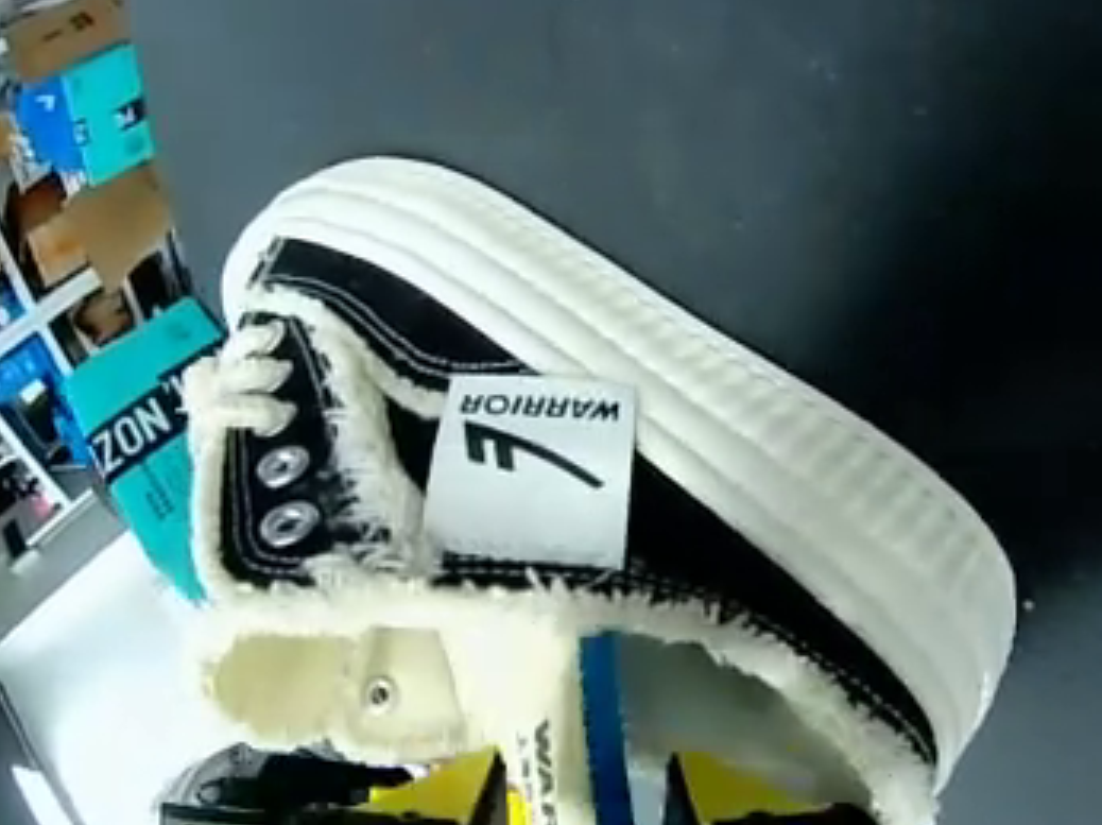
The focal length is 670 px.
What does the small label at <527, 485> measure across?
1.4 inches

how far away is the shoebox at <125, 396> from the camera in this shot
17.2 inches

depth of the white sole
4.5 inches

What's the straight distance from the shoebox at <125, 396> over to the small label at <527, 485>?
18.8 inches

